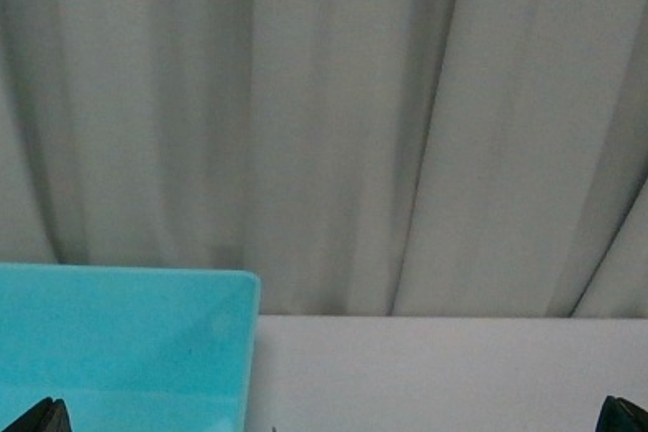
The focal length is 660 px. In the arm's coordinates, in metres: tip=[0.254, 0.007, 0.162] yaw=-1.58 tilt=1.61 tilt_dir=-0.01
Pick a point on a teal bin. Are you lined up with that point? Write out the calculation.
Teal bin: pixel (68, 356)
Spot straight below the gripper: below the picture
Offset right in the picture ≈ -0.139 m
Offset up in the picture ≈ 0.297 m
Picture right, in the arm's axes = (cos(yaw), sin(yaw)) = (cos(-1.58), sin(-1.58)) = (-0.009, -1.000)
Picture up, in the arm's axes = (-sin(yaw), cos(yaw)) = (1.000, -0.009)
Move = offset right × picture right + offset up × picture up = -0.139 × (-0.009, -1.000) + 0.297 × (1.000, -0.009) = (0.298, 0.136) m
Target = tip + move = (0.254, 0.007) + (0.298, 0.136) = (0.552, 0.143) m
Length of the move = √(0.298² + 0.136²) = 0.328 m
Lined up (within 0.02 m)? 0.328 ≥ 0.02, so no
